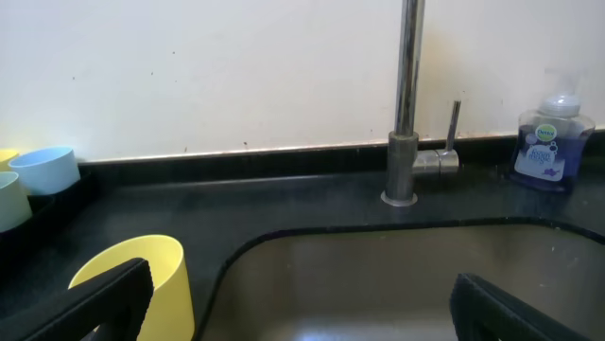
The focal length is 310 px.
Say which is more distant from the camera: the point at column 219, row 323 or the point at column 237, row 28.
The point at column 237, row 28.
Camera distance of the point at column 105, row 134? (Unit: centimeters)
About 49.1 cm.
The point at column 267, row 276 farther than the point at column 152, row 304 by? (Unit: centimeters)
About 18.3 cm.
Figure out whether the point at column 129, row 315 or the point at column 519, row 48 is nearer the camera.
The point at column 129, row 315.
